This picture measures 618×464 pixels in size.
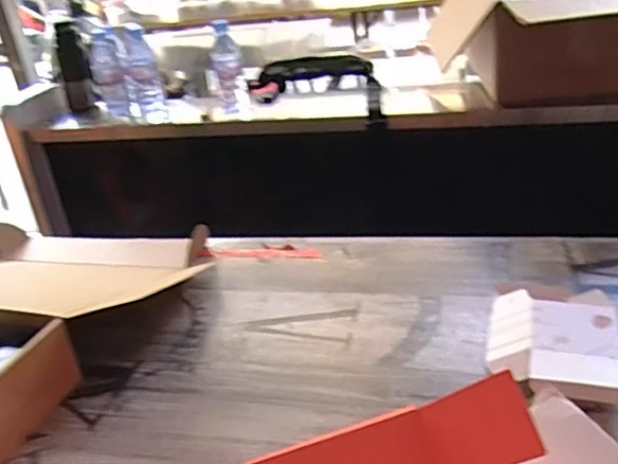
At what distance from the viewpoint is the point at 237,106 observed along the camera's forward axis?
51.32 inches

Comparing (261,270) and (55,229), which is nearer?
(261,270)

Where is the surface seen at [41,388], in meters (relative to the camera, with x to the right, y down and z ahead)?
(-0.283, 0.165, 0.651)

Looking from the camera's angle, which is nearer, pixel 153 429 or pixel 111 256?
pixel 153 429

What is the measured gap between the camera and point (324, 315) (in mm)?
758

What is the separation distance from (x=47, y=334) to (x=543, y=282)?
1.896 feet

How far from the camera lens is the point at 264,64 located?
5.081ft

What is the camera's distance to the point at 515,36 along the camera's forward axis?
106.9 centimetres

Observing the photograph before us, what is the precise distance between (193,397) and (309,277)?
0.841 feet

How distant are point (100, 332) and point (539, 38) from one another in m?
0.86

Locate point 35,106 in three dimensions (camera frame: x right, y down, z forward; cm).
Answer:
(-64.5, -29.6, 145.0)

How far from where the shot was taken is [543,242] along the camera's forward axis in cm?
83.6

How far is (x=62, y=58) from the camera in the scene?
1466mm

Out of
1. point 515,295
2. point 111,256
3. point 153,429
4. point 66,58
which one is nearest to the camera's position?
point 153,429

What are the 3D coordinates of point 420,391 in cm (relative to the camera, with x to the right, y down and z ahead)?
(11.3, 16.2, 62.5)

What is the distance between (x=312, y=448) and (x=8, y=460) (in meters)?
0.31

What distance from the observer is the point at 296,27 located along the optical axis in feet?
5.83

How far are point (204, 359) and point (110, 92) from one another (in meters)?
0.89

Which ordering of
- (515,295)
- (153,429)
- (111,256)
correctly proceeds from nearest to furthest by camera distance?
(153,429) → (515,295) → (111,256)

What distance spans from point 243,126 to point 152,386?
0.72 metres

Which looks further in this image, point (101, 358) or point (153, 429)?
point (101, 358)

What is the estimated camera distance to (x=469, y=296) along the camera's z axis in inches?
29.58

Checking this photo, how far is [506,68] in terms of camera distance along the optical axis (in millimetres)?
1113
